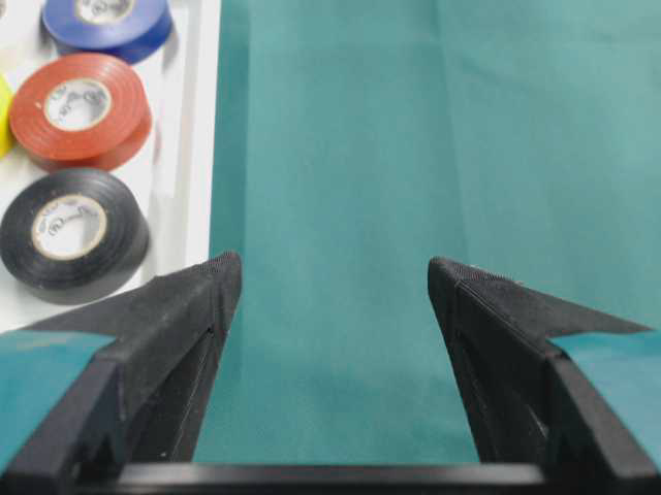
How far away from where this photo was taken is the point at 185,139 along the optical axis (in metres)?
0.358

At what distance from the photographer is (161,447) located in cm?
12.2

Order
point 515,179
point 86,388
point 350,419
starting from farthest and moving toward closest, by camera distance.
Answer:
point 515,179 → point 350,419 → point 86,388

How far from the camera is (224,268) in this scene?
148 millimetres

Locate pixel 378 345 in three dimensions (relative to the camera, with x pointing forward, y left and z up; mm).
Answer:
(320, -29, -50)

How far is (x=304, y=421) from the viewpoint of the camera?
303 mm

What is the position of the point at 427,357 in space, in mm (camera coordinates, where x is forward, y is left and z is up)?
(317, -52, -55)

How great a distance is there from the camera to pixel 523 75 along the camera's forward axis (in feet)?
1.318

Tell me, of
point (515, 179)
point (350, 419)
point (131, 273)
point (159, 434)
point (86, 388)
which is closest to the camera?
point (86, 388)

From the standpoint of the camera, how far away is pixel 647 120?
1.264ft

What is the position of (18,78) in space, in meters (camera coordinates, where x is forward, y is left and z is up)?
(0.399, 0.184, 0.101)

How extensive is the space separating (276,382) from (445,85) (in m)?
0.208

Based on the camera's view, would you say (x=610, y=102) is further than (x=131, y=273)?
Yes

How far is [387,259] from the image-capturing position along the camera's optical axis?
343 millimetres

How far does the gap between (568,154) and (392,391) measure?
174 mm

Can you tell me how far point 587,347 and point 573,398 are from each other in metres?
0.014

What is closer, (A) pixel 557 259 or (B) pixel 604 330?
(B) pixel 604 330

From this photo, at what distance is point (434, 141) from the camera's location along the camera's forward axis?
14.90 inches

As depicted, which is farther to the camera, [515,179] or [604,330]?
[515,179]

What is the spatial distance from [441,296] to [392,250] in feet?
0.632

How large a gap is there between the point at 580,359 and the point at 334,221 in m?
0.260

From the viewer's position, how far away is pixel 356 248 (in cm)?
34.6

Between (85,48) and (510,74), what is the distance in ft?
0.842
